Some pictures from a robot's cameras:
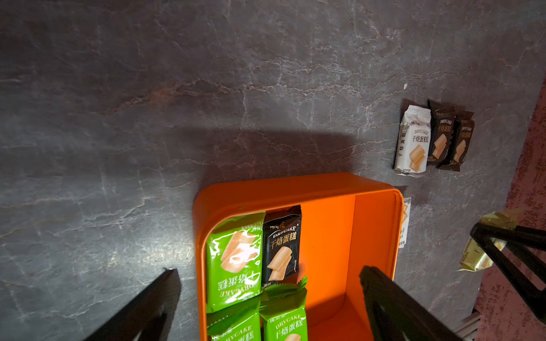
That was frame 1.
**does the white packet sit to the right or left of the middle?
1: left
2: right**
2

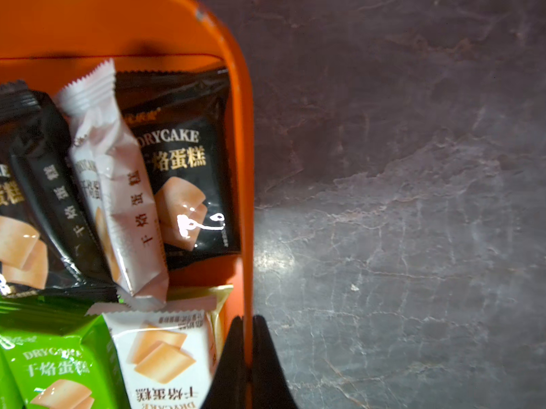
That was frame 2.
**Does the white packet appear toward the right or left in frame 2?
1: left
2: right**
1

